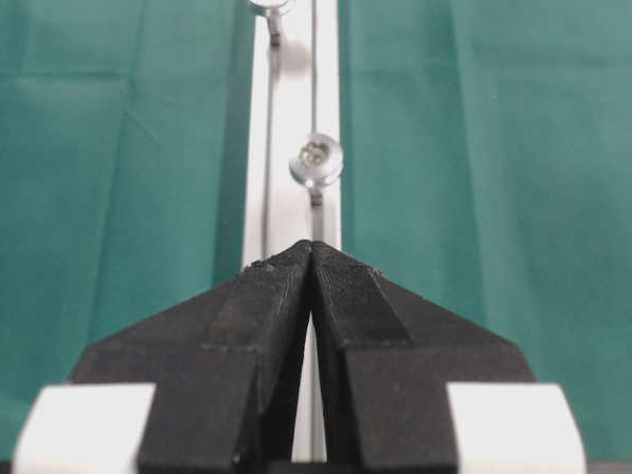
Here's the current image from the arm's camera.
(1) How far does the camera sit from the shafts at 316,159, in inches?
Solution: 15.7 inches
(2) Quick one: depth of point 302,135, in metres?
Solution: 0.478 metres
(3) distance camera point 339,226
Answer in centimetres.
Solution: 43.9 centimetres
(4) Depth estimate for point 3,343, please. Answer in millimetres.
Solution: 402 millimetres
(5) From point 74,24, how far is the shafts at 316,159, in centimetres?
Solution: 27.6 centimetres
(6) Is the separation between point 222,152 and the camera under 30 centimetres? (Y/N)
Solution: N
